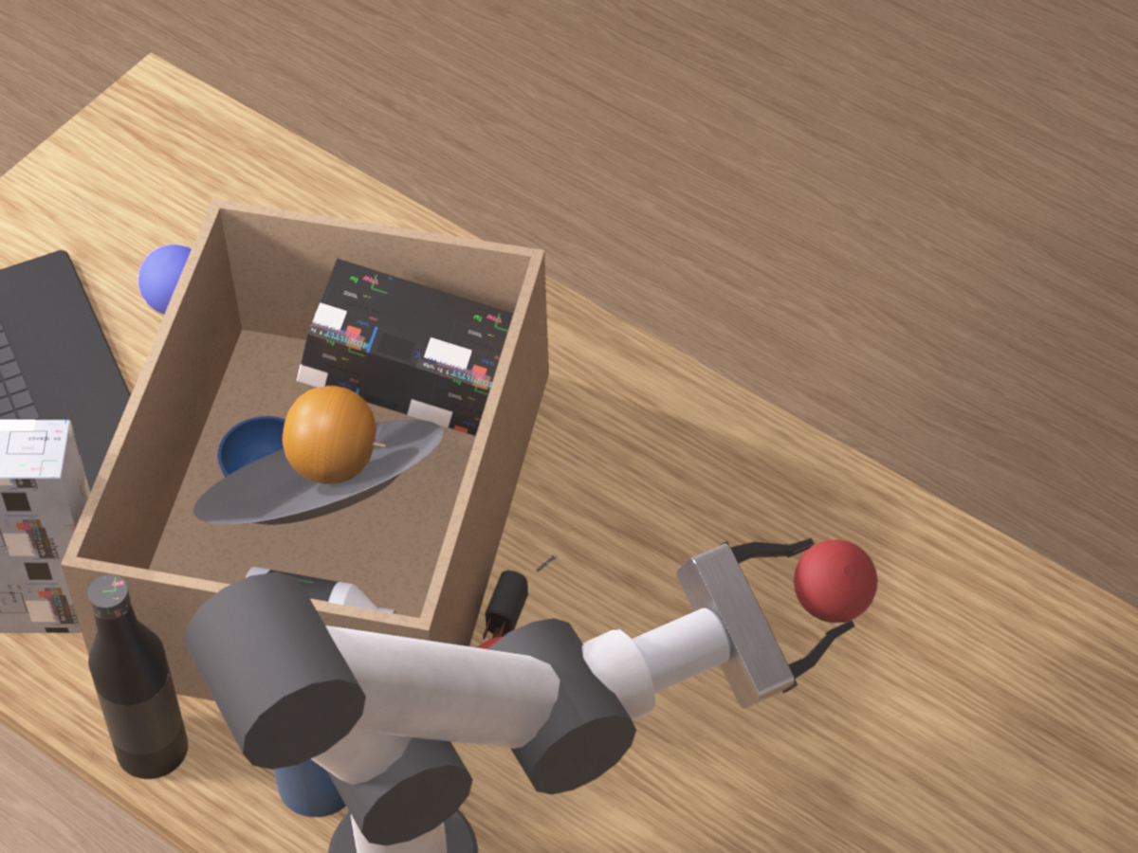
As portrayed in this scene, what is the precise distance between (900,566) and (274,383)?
0.59m

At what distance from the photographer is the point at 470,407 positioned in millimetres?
2213

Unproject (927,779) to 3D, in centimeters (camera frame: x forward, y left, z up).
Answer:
(210.6, -29.2, -28.7)

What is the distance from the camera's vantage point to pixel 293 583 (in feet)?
5.81

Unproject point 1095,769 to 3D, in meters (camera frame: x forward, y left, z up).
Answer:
(2.109, -0.429, -0.279)

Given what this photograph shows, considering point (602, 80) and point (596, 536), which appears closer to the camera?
point (596, 536)

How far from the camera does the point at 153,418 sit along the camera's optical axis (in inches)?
86.08

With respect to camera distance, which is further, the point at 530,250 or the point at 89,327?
the point at 89,327

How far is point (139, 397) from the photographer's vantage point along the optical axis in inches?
84.51

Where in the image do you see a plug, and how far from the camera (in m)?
(505, 604), 2.173 m

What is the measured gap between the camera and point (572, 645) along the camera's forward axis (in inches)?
77.15

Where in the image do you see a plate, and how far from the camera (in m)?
(303, 498), 2.176 m

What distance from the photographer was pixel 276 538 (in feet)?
7.42

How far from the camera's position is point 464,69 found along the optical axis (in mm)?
3908

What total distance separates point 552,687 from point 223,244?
60.0 cm

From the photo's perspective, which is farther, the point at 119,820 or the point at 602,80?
the point at 602,80

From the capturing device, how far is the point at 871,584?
203.8 centimetres

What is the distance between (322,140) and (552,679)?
2024 millimetres

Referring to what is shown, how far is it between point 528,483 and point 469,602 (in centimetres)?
17.4
